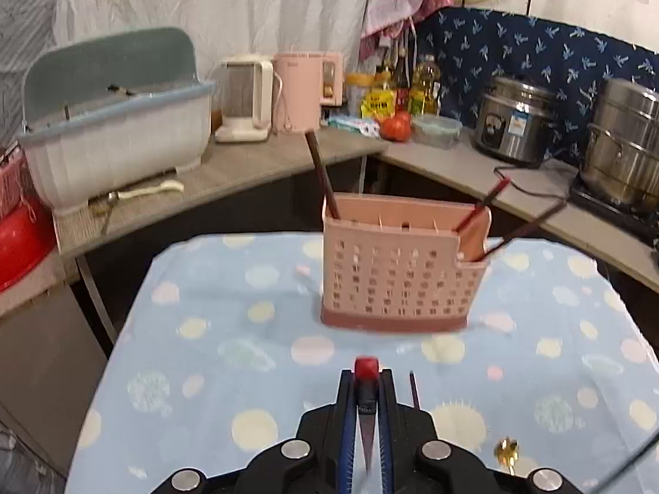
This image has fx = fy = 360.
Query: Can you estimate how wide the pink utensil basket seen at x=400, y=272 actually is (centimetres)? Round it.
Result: roughly 18cm
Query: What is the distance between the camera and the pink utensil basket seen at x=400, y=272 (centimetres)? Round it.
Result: roughly 38cm
